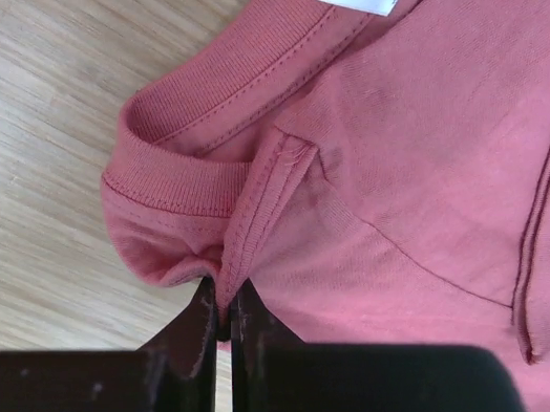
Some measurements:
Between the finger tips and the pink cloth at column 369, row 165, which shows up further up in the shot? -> the pink cloth at column 369, row 165
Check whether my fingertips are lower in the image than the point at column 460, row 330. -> no
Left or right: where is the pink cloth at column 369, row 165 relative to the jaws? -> right
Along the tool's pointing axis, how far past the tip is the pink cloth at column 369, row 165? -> 2.5 centimetres
